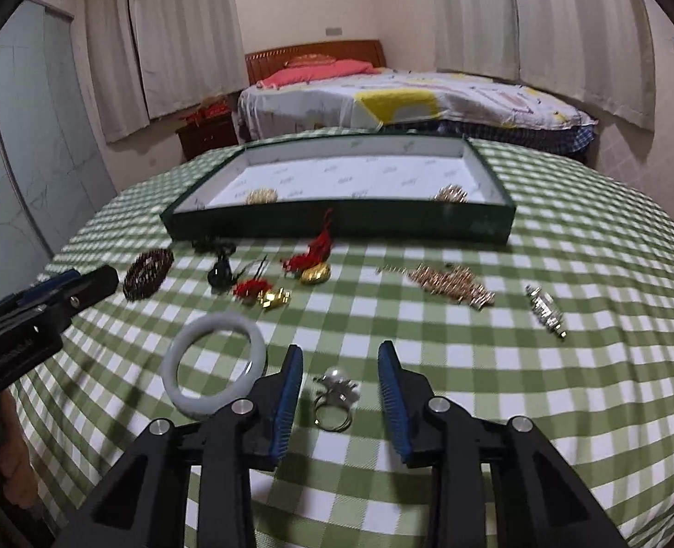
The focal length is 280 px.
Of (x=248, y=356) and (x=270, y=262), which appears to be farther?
(x=270, y=262)

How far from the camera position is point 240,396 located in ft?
0.419

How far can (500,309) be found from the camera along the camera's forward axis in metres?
0.155

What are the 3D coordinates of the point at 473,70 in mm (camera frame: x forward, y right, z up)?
(1406, 935, 1420)

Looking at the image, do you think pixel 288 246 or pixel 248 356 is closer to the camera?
pixel 248 356

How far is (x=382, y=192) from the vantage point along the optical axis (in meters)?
0.282

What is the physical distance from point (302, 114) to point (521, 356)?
3.042 feet

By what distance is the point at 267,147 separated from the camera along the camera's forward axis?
39.5 centimetres

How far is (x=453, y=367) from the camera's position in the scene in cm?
13.2

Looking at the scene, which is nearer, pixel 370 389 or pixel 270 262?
pixel 370 389

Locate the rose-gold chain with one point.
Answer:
[449, 281]

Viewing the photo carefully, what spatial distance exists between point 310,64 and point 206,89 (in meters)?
0.903

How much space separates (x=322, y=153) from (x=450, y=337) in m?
0.330

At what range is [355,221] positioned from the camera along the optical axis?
0.216 meters

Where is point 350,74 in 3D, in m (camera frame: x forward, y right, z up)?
(1.836, 0.103, 1.586)

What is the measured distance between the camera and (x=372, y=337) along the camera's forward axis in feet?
0.508

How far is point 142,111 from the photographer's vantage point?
1629 millimetres

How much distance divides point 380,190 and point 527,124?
2.938 ft
